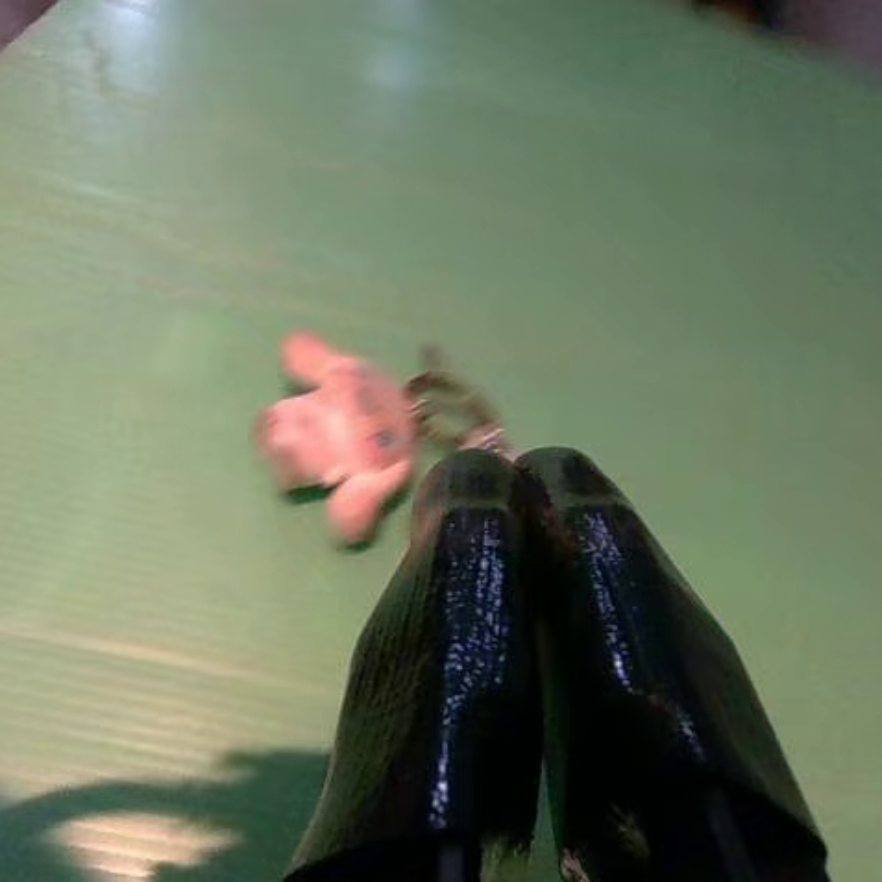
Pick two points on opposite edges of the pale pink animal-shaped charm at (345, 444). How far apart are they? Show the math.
Physical size: about 3.4 cm
Opposite edges: (281, 400), (403, 484)
Size in pixels = sqrt((403 - 281)^2 + (484 - 400)^2) = 148 px
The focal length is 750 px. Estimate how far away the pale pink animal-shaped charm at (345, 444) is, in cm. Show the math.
Depth = focal length * physical size / size in pixels = 750 * 3.4 / 148 = 17.2 cm
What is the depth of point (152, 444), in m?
0.173
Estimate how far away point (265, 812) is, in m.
0.134
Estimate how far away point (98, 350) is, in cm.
18.5
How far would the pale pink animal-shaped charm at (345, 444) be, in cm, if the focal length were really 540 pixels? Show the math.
Depth = focal length * physical size / size in pixels = 540 * 3.4 / 148 = 12.4 cm
